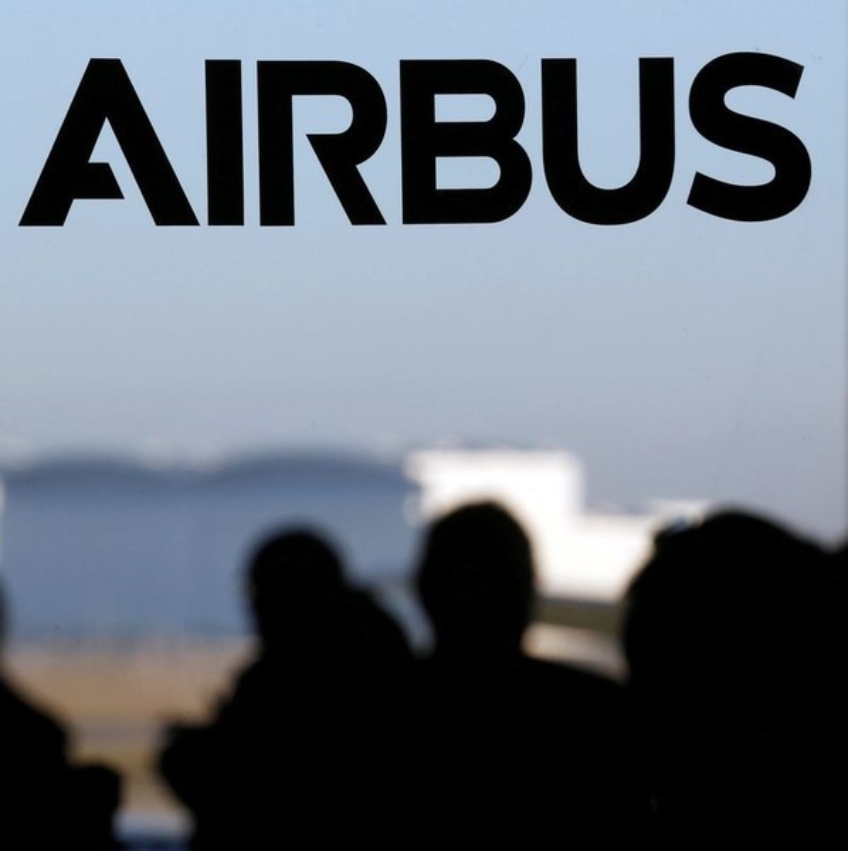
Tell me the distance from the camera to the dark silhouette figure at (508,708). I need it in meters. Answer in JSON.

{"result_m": 2.89}

